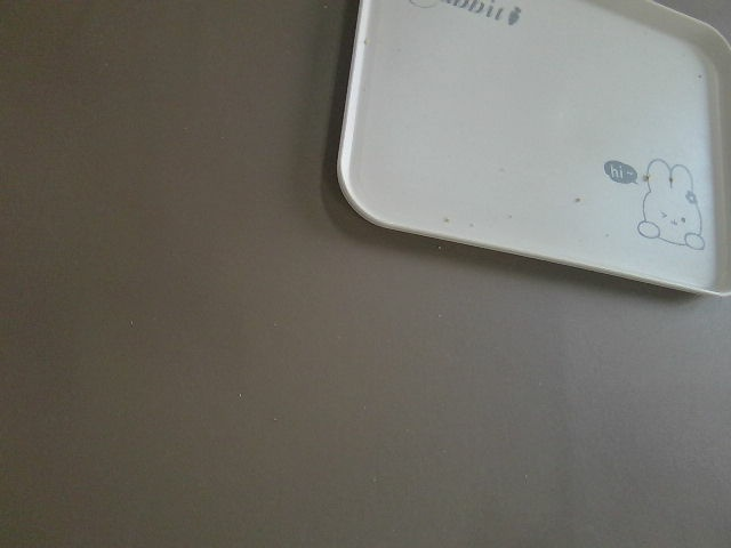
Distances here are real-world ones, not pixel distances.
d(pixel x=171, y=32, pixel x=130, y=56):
27 mm
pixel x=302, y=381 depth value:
280 mm
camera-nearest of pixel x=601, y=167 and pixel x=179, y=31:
pixel x=179, y=31
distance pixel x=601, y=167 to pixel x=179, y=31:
283 mm
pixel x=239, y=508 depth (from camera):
259 mm
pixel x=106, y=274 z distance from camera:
261 mm
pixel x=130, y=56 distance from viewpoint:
285 mm
